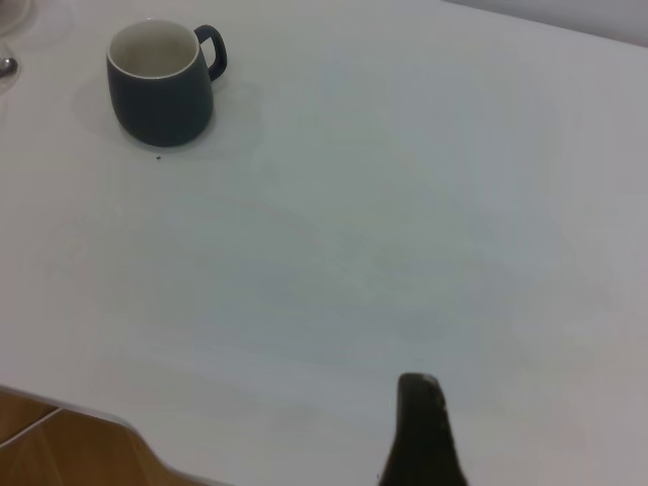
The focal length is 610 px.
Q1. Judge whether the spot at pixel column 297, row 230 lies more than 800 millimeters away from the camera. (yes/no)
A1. No

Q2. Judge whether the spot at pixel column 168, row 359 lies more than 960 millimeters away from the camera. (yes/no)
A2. No

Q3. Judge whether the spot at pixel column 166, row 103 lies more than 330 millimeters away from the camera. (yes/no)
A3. Yes

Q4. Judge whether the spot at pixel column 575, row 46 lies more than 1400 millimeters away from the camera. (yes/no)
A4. No

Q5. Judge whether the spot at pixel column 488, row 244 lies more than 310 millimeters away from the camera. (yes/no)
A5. Yes

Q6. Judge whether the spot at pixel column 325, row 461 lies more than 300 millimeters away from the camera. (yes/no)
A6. Yes

